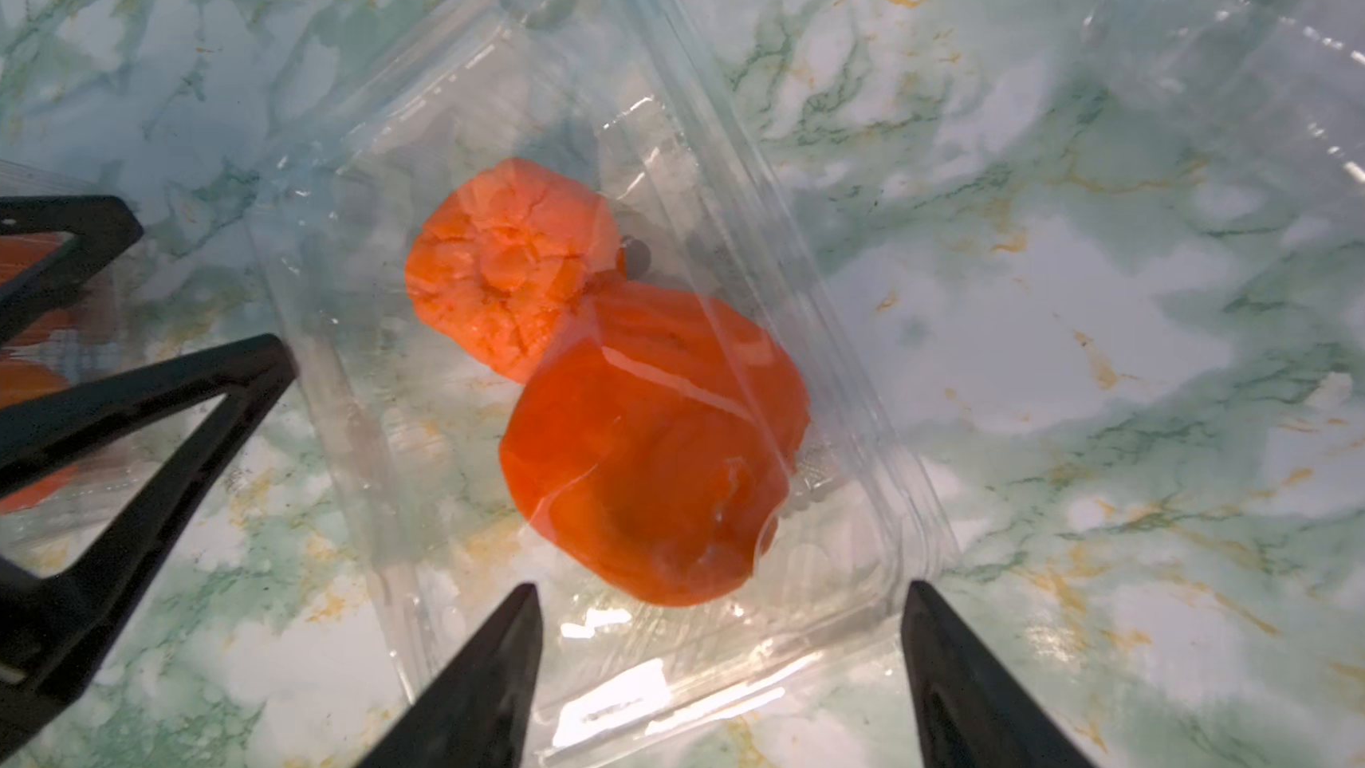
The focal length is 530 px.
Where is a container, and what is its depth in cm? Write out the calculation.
Position in the image: (558, 67)
Edges: (391, 48), (735, 715)
Apparent span = sqrt((735 - 391)^2 + (715 - 48)^2) = 750 px
Real span ≈ 27.1 cm
Depth = focal length * real span / apparent span = 530 * 27.1 / 750 = 19.2 cm
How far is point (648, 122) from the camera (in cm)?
19.4
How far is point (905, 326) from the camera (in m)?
0.169
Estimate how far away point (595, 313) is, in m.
0.140
